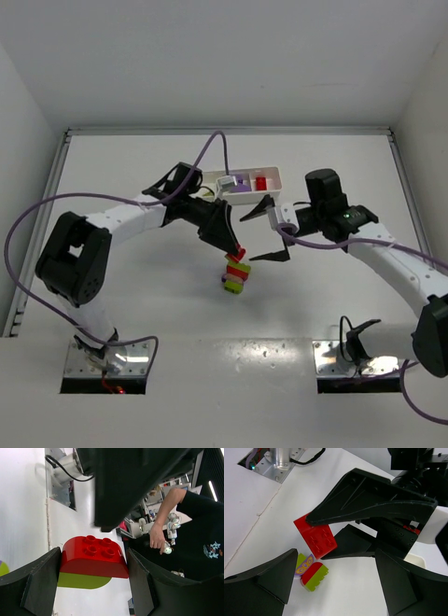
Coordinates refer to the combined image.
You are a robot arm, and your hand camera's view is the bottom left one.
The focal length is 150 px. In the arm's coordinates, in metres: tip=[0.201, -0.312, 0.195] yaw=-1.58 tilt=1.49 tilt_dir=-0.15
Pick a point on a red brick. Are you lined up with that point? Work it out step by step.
Red brick: pixel (93, 558)
Going straight down, the gripper lands at: (93, 551)
Gap right in the image ~ -0.014 m
Gap up in the image ~ -0.013 m
Image right, in the arm's axes = (cos(yaw), sin(yaw)) = (cos(-1.58), sin(-1.58)) = (-0.009, -1.000)
Image up, in the arm's axes = (-sin(yaw), cos(yaw)) = (1.000, -0.009)
Move = gap right * image right + gap up * image up = -0.014 * (-0.009, -1.000) + (-0.013) * (1.000, -0.009) = (-0.013, 0.014) m
New position = tip + move = (0.201, -0.312) + (-0.013, 0.014) = (0.188, -0.298) m
Length of the move = sqrt((-0.013)**2 + 0.014**2) = 0.019 m
Lined up (within 0.02 m)? 0.019 < 0.02, so yes
